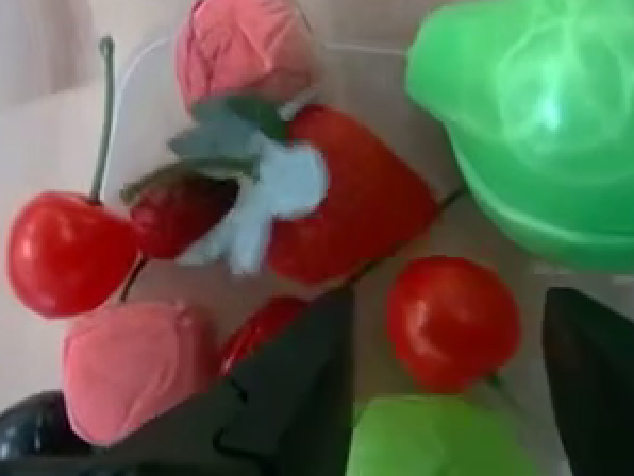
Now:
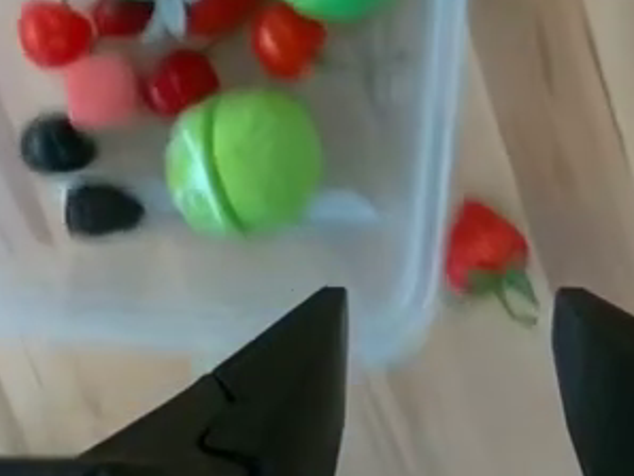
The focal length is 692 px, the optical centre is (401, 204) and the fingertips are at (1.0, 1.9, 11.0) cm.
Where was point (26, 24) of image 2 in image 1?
[24, 240]
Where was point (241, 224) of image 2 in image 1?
out of view
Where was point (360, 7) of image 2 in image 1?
out of view
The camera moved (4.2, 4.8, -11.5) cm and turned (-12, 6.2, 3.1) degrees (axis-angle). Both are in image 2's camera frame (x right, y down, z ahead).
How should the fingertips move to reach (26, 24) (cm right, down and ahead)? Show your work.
Same point in image 1: (24, 240)
Lens distortion: small
Corrected for the turn = (24, 240) rotated by (12, -6.2, -3.1) degrees = (-85, 116)
Shift in x = -85 - 26 = -111 px
Pixels from centre = -85 - 401 = -486 px
Depth = (focal length * move right - pixels from centre * move ahead) / shift = (692 * 4.2 - (-486) * (-11.5)) / (-111) = (2906.4 - 5589) / (-111) = -2682.6 / (-111) = 24.2 cm
Right of the camera: about -13.3 cm
Down from the camera: about -6.4 cm
Offset = (right, down, depth) - fingertips = (-13.3, -6.4, 24.2) - (1.0, 1.9, 11.0) = (-14.3, -8.3, 13.2) cm
Between the fingers? no
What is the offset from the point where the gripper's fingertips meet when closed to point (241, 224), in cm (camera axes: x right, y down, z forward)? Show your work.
Same point in image 1: out of view, so can't triangulate
Depth: about 22.8 cm
Right of the camera = (x - centre x) * depth / focal length = (241 - 401) * 22.8 / 692 = -5.3 cm
Down from the camera = (y - centre y) * depth / focal length = (224 - 204) * 22.8 / 692 = 0.7 cm
Offset = (right, down, depth) - fingertips = (-5.3, 0.7, 22.8) - (1.0, 1.9, 11.0) = (-6.3, -1.2, 11.8) cm
Between the fingers? no
